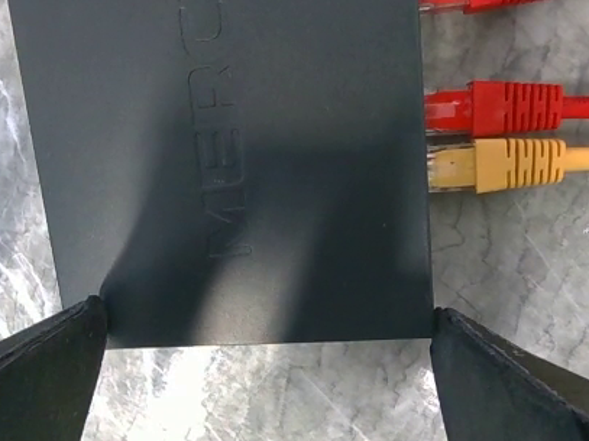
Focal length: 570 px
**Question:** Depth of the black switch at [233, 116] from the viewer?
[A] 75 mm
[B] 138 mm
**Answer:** B

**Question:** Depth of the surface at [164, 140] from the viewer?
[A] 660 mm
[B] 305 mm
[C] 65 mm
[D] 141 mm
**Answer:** D

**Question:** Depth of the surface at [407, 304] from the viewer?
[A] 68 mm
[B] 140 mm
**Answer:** B

